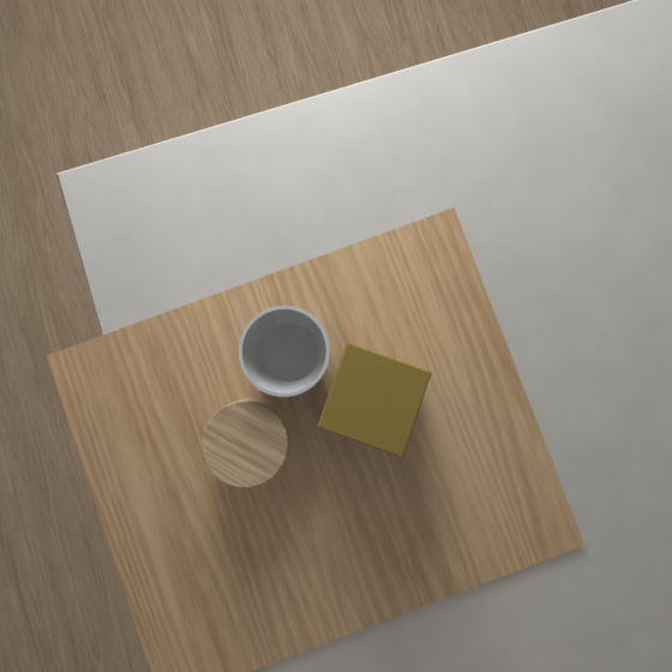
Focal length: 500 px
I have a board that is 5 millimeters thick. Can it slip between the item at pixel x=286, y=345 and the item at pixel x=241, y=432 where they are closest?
Yes
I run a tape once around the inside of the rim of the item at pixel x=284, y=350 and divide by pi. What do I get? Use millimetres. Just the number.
55
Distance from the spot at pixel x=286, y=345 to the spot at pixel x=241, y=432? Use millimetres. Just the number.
73
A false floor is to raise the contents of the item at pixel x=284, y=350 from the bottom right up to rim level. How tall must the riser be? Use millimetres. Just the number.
42
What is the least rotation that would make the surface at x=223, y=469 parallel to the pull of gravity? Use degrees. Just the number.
90
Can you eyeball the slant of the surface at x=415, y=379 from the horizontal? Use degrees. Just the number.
0
